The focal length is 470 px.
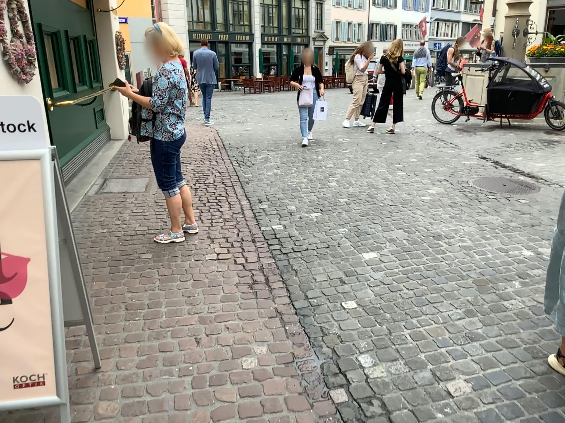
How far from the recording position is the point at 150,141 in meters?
3.72

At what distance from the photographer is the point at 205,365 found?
2322 mm

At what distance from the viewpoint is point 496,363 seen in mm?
2240

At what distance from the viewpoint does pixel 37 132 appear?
1.63 meters

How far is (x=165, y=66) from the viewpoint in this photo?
3445 mm

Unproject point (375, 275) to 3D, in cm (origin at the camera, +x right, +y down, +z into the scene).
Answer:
(66, 43, 320)

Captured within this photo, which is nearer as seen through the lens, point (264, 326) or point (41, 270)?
point (41, 270)

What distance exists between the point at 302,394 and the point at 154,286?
139 centimetres

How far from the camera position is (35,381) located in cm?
165

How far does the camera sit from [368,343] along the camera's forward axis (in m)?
2.48

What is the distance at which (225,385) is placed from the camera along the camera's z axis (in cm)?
219

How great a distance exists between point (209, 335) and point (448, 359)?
124cm

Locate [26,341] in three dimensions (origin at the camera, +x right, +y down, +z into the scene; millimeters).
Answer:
(-876, 453, 1644)

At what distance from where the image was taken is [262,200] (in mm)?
4883

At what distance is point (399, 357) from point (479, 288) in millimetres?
896

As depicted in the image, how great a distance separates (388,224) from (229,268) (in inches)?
58.9

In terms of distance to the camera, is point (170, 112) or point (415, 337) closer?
point (415, 337)

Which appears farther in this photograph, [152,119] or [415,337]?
[152,119]

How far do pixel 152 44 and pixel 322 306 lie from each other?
2.24m

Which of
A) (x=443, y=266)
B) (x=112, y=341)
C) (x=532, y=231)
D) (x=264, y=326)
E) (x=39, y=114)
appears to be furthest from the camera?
(x=532, y=231)

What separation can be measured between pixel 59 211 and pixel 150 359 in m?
0.97

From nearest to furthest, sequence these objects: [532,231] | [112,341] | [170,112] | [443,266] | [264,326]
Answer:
[112,341]
[264,326]
[443,266]
[170,112]
[532,231]

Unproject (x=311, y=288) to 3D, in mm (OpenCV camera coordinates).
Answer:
(220, 507, 3102)
